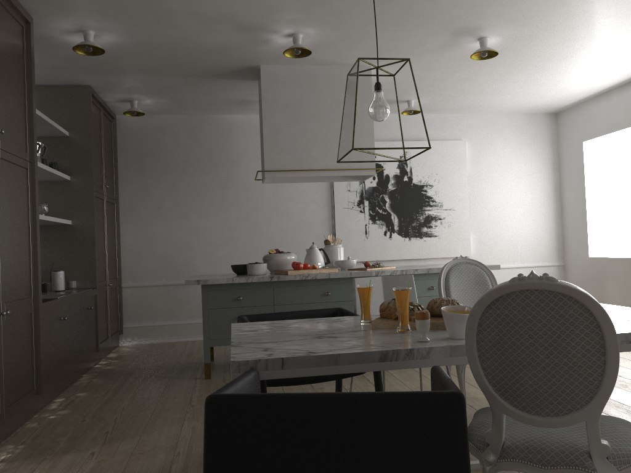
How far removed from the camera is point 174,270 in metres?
5.71

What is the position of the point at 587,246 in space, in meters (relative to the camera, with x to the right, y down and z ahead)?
(2.96, 0.10, 5.95)

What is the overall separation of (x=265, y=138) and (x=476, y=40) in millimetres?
1730

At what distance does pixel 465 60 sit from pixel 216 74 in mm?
2029

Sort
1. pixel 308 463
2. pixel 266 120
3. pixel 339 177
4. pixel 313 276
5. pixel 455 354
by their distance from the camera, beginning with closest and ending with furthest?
pixel 308 463 → pixel 455 354 → pixel 313 276 → pixel 266 120 → pixel 339 177

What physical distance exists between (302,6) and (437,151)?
10.6 ft

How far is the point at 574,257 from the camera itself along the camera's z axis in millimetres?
6196

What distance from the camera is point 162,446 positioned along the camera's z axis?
258 cm

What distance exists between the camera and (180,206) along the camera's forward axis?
574 centimetres

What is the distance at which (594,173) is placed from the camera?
5972 millimetres

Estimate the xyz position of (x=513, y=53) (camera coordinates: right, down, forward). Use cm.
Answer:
(156, -144, 429)

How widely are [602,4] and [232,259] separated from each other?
397cm

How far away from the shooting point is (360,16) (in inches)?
137

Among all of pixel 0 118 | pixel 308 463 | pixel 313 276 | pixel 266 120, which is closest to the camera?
pixel 308 463

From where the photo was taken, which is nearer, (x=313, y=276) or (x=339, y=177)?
(x=313, y=276)

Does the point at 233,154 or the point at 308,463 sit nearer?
the point at 308,463

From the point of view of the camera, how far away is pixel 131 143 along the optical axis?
18.7 ft

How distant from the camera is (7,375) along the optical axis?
281 centimetres

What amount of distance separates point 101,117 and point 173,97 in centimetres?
70

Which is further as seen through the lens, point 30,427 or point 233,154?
point 233,154

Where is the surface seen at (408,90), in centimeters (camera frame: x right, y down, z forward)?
(88, -139, 521)

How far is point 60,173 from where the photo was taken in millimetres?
4335

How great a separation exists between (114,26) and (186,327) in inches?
126
